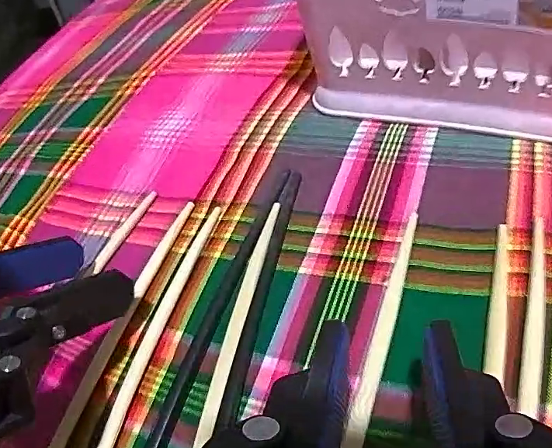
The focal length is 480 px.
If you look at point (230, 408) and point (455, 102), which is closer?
point (230, 408)

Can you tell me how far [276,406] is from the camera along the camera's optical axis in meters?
0.091

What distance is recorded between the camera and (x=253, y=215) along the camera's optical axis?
0.212 meters

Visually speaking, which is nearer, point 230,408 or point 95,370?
point 230,408

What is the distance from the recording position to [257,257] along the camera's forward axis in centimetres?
19.4

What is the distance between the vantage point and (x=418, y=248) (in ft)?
0.576

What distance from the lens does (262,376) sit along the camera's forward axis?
16.2 cm

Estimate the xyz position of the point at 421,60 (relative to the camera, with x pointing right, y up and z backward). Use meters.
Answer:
(0.064, 0.075, -0.200)

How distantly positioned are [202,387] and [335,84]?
0.158 meters

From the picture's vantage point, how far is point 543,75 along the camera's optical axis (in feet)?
0.569

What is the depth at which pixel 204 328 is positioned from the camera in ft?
0.597

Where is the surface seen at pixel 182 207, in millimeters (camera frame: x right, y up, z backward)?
(-46, 8, -231)

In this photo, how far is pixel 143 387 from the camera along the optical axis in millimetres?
173

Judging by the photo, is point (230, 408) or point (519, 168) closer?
point (230, 408)

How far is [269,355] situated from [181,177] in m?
0.117

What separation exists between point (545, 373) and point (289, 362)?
8.7 centimetres

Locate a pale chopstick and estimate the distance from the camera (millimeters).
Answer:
[394,294], 166 millimeters

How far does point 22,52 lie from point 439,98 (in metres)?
3.110
